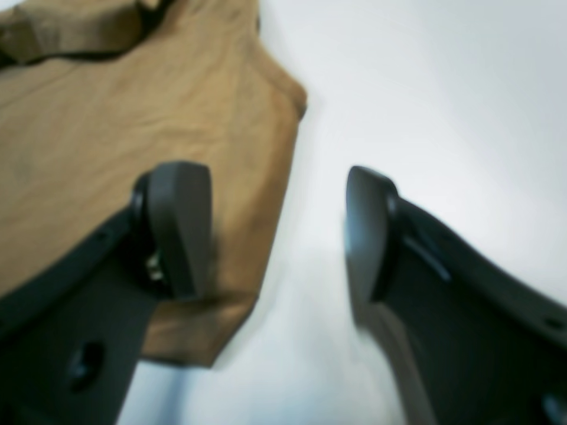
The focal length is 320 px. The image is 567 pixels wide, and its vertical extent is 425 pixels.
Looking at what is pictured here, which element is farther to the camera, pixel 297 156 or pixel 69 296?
pixel 297 156

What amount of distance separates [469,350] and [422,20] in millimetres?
166

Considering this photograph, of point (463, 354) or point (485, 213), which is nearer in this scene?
point (463, 354)

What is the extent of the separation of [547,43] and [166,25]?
22.8 centimetres

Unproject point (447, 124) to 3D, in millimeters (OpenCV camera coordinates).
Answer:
(72, -38, 143)

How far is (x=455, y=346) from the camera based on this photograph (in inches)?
2.70

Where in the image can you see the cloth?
(46,147)

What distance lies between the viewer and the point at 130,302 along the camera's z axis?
0.080m

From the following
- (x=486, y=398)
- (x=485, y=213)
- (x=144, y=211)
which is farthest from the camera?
(x=485, y=213)

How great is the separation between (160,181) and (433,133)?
0.117 m

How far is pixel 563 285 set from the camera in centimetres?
11.0

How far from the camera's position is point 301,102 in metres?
0.166

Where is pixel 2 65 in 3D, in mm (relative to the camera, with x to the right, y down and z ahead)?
(-236, -123, 263)

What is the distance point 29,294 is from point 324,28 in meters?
0.192

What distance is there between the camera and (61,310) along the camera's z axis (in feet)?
0.195

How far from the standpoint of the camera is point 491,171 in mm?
130

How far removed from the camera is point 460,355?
0.067 metres

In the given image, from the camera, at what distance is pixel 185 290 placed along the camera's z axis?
9.3cm
